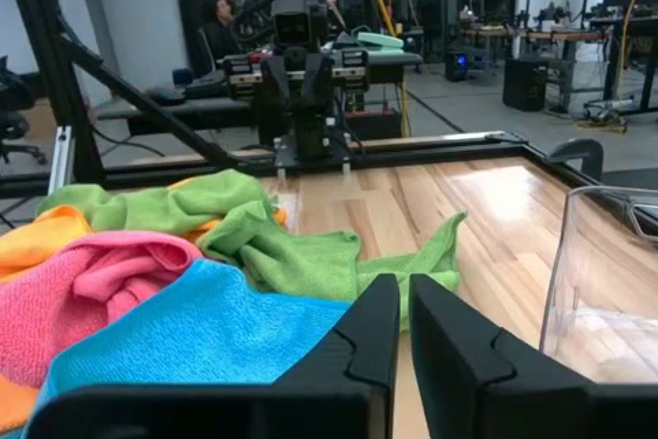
- range to the pink towel at (36,313) from gripper tips: 27.3 centimetres
- TCP approach offset of the top green towel at (301,265): 23.9 centimetres
- finger alignment to the blue towel at (212,333): left by 11.8 centimetres, then down by 13.2 centimetres
- approach-axis distance from the fingertips to the green microfiber towel at (170,211): 35.3 centimetres
- sideways alignment to the green microfiber towel at (170,211): left by 22.1 centimetres
- fingertips to the blue towel at (212,333) along approach axis: 16.8 centimetres
- the top green towel at (301,265) left-right offset from the jaws: left by 6.4 centimetres
